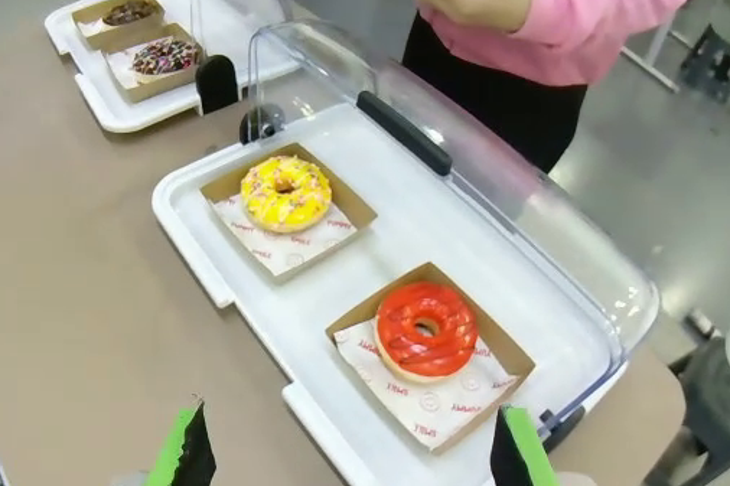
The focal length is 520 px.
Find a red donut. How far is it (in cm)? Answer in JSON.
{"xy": [424, 325], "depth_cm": 46.4}
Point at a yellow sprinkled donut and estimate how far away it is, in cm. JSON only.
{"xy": [284, 191], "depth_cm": 55.5}
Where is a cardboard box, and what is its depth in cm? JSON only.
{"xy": [505, 349], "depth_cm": 45.8}
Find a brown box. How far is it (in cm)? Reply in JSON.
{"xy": [95, 12], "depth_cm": 77.9}
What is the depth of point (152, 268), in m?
0.507
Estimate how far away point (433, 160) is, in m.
0.335
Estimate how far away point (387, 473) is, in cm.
40.1
